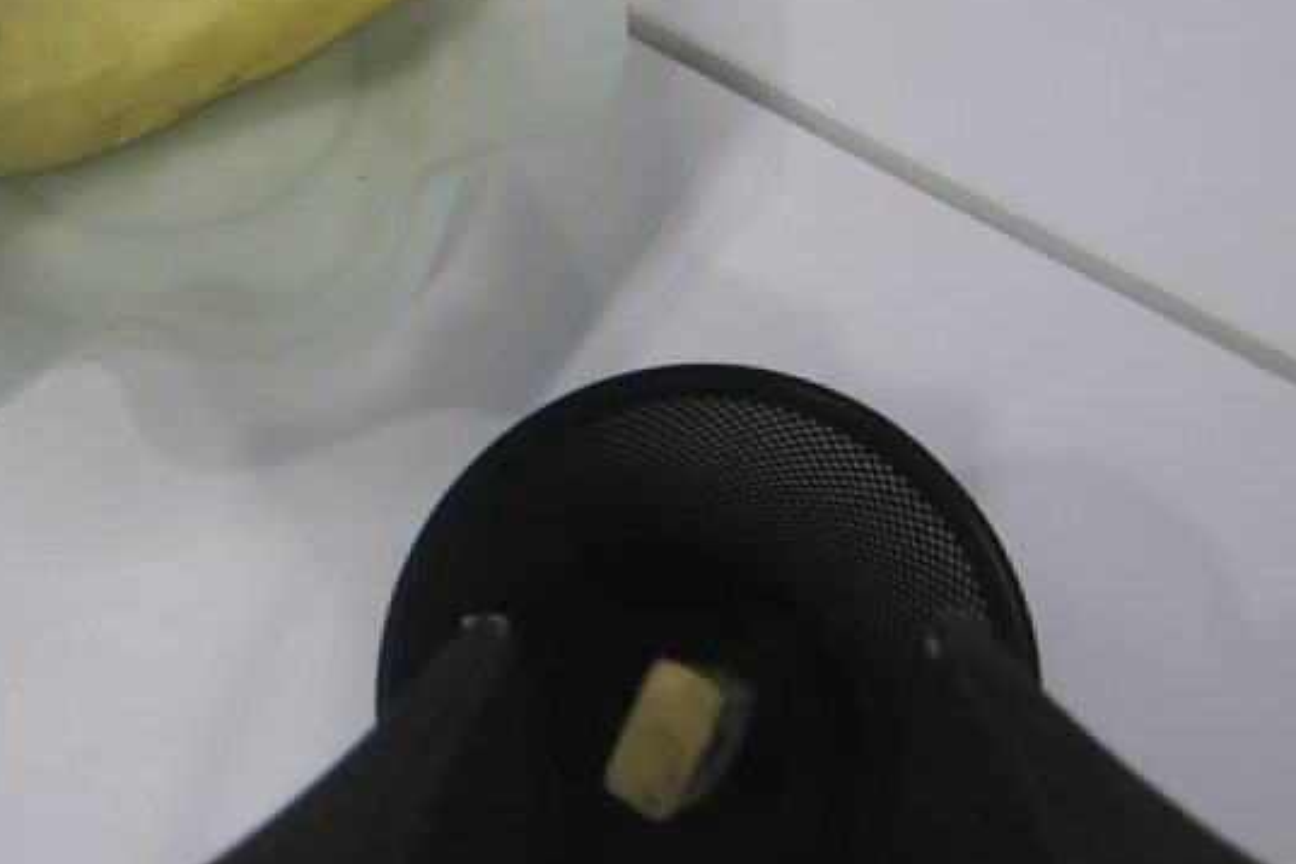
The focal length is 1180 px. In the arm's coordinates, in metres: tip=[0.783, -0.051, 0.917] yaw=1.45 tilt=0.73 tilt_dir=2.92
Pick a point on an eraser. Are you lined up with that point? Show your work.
Eraser: pixel (667, 739)
Going straight down, the gripper lands at: (654, 698)
Offset right in the image ≈ 0.002 m
Offset up in the image ≈ -0.007 m
Image right, in the arm's axes = (cos(yaw), sin(yaw)) = (cos(1.45), sin(1.45)) = (0.121, 0.993)
Image up, in the arm's axes = (-sin(yaw), cos(yaw)) = (-0.993, 0.121)
Move = offset right × image right + offset up × image up = 0.002 × (0.121, 0.993) + (-0.007) × (-0.993, 0.121) = (0.007, 0.001) m
Goal = tip + move = (0.783, -0.051) + (0.007, 0.001) = (0.790, -0.050) m
Distance to move = √(0.007² + 0.001²) = 0.007 m
Lined up (within 0.02 m)? 0.007 < 0.02, so yes
